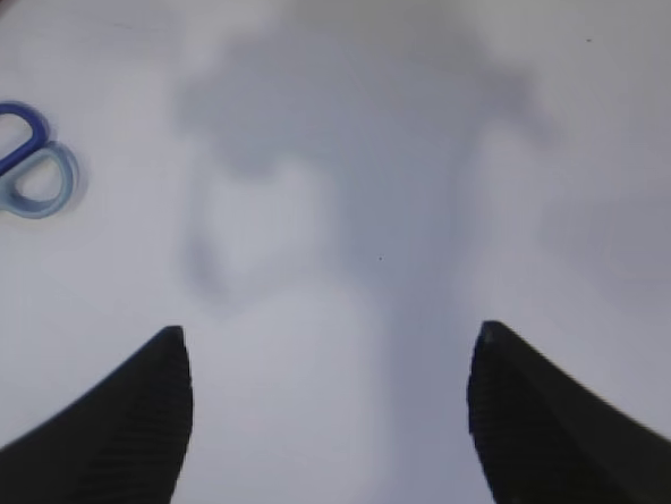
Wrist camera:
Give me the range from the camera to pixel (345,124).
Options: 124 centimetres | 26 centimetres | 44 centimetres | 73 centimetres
26 centimetres
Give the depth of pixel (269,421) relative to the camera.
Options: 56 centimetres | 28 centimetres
28 centimetres
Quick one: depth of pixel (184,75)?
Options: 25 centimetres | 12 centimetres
25 centimetres
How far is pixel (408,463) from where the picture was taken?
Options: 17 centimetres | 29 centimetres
29 centimetres
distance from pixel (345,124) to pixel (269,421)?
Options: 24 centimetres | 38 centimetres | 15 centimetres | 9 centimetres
15 centimetres
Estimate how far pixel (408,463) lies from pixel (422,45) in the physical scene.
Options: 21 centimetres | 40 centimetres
21 centimetres
